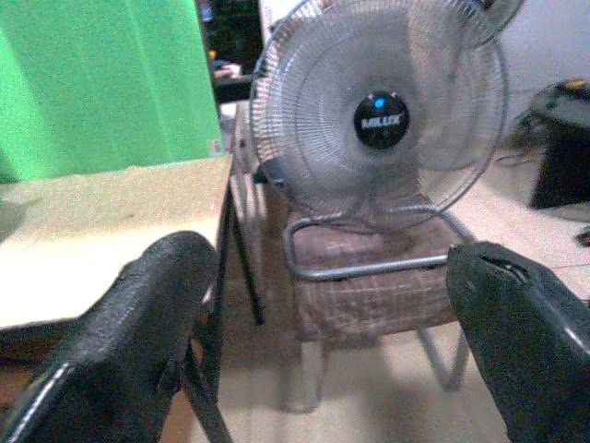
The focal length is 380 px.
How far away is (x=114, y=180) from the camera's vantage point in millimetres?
542

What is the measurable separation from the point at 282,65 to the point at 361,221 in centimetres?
35.5

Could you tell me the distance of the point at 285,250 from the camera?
799 mm

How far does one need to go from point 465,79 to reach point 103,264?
0.574 m

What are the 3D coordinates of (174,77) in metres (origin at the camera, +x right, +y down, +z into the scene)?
(-0.167, -0.196, 0.511)

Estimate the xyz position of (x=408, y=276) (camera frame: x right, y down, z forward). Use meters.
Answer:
(0.206, 0.099, 0.702)

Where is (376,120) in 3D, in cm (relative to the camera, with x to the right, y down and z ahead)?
(12.2, -15.8, 58.4)

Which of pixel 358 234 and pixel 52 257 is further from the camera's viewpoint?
pixel 358 234

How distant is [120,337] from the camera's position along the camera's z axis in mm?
61

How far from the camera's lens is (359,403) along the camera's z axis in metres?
0.878

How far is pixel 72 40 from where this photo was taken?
1.591ft

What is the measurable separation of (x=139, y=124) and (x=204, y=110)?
0.097m

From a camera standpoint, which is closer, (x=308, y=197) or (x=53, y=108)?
(x=53, y=108)

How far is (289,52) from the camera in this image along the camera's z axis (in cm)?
59.1

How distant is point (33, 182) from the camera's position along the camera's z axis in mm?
577

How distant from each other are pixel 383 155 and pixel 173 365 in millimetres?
575

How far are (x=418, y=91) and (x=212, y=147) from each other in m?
0.333

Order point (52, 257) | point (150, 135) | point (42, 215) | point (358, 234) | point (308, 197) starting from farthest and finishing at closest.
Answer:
point (358, 234) > point (308, 197) > point (150, 135) > point (42, 215) > point (52, 257)

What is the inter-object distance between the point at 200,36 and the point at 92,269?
0.318 metres

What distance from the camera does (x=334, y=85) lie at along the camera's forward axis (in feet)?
1.938

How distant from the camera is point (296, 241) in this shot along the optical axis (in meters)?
0.830

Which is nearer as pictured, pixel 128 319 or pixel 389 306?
pixel 128 319

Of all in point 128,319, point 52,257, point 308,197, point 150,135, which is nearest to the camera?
point 128,319
